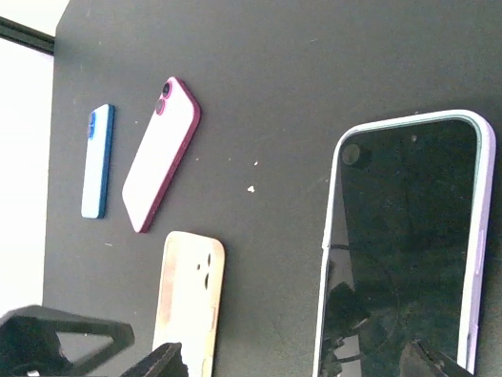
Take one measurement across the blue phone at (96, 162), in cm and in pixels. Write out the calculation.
Real size ~ 14.4 cm
Endpoints: (92, 218), (102, 106)
Size in the image = sqrt((102 - 92)**2 + (218 - 106)**2) = 112 px
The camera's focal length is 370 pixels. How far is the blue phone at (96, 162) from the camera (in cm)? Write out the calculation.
Distance = focal length * real size / size in the image = 370 * 14.4 / 112 = 47.6 cm
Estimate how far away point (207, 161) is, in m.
0.30
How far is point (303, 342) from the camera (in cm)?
21.4
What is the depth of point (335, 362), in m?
0.18
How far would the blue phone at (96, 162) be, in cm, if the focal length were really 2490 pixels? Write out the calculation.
Distance = focal length * real size / size in the image = 2490 * 14.4 / 112 = 320.1 cm
